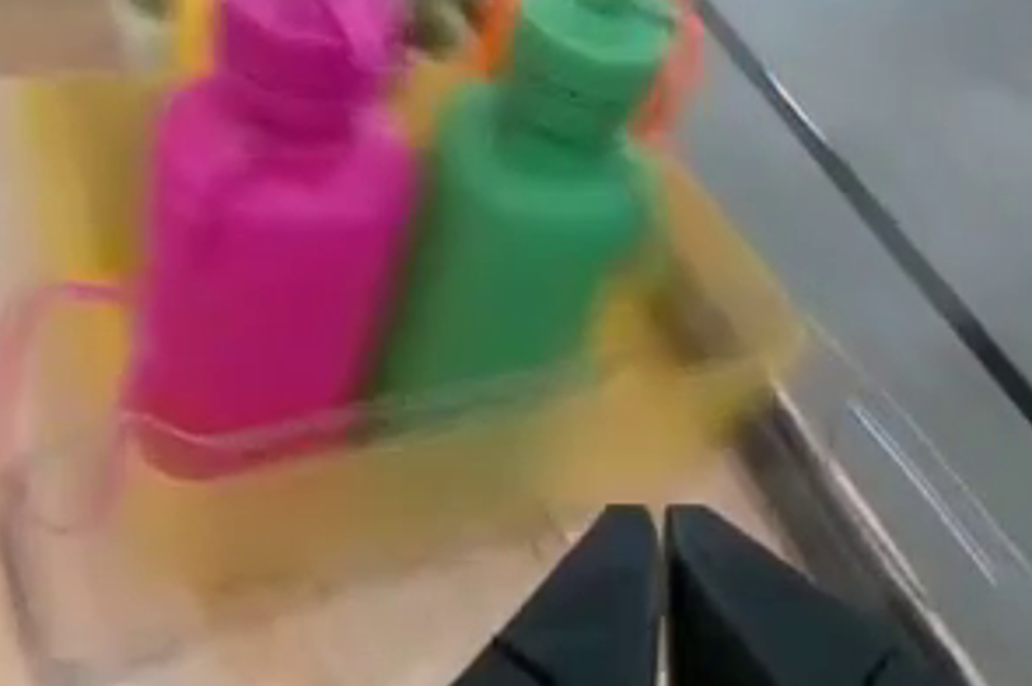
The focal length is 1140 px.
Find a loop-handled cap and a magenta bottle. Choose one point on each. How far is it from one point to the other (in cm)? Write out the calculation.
Loop-handled cap: at (313, 12), depth ≈ 26.9 cm
Magenta bottle: at (281, 197), depth ≈ 29.2 cm
Offset in the image plane ≈ 4.3 cm
Depth offset = 29.2 - 26.9 = 2.3 cm
Straight-line distance = √(offset in the image plane² + depth offset²) = √(4.3² + 2.3²) = 4.9 cm
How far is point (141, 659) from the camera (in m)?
0.34
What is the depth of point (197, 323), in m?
0.30
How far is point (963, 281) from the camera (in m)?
2.25
